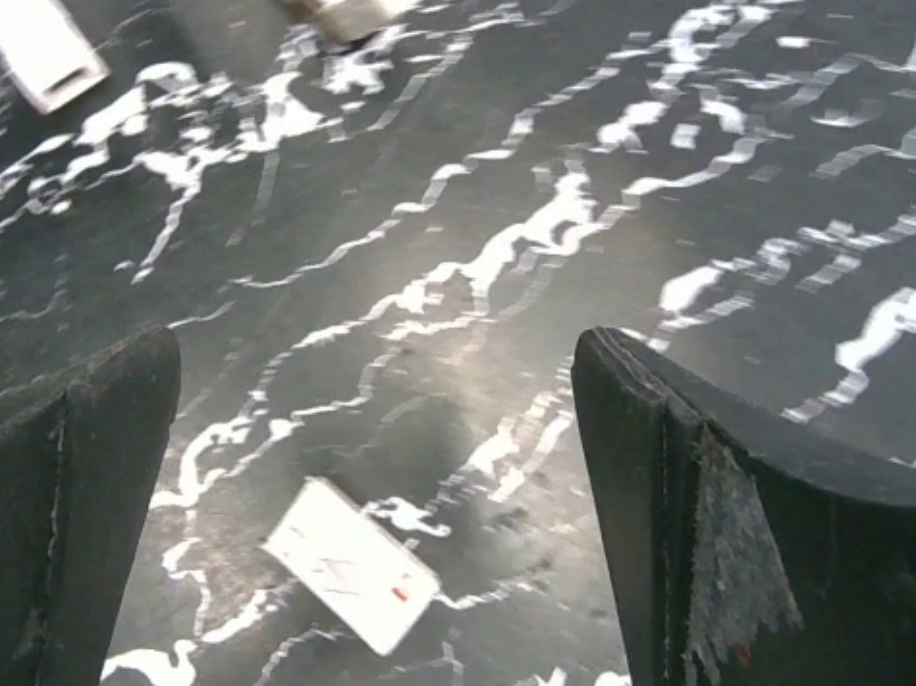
Give me the side offset to the small whitish staple box at (x=363, y=575), measured from the fingertips. 1.0 cm to the left.
